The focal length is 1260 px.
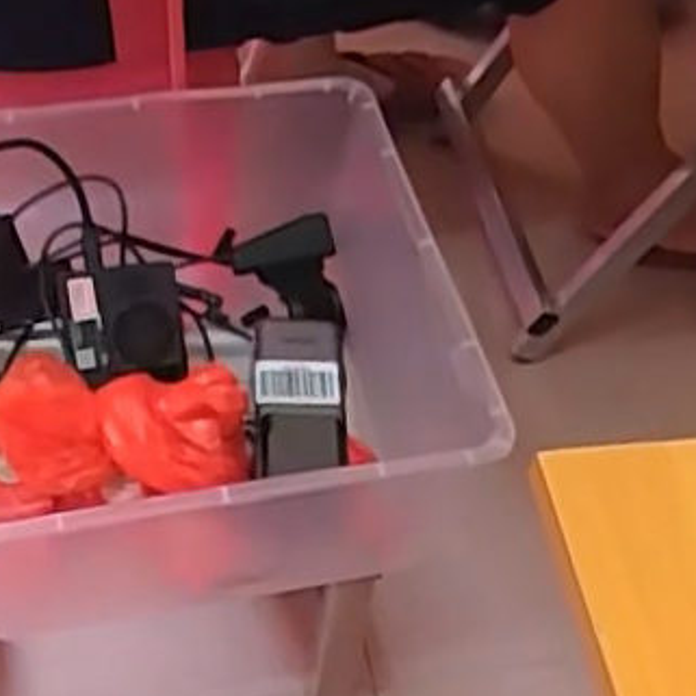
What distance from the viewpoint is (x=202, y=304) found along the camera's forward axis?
86.8cm

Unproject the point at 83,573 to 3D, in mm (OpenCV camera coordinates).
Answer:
(-146, 124, 700)

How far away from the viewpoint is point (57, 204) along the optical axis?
783mm

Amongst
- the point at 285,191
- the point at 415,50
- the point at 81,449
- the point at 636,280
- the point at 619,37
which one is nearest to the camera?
the point at 81,449

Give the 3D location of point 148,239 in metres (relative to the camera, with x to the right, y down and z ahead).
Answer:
(-0.134, -0.073, 0.844)

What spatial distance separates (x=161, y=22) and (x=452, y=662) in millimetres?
505

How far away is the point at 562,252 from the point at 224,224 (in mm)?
514

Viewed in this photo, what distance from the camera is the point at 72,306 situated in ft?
2.508

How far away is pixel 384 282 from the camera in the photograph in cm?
86.5

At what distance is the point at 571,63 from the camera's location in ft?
3.366

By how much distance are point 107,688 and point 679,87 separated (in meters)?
0.933

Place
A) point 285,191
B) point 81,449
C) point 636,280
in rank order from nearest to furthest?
point 81,449, point 285,191, point 636,280

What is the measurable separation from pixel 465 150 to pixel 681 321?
0.282m

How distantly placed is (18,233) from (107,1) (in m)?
0.157

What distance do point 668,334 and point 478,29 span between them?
40.4cm

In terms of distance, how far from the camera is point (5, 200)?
2.512 ft

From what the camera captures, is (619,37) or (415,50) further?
(415,50)

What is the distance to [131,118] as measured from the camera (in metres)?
0.778

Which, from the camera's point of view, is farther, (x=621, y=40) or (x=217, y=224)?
(x=621, y=40)

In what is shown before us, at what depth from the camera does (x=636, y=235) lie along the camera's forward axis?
1.054 metres

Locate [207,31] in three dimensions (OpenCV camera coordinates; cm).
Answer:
(-9.7, -21.9, 86.2)

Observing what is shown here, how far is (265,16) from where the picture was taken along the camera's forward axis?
85.2 centimetres

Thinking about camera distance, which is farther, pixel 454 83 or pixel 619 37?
pixel 454 83
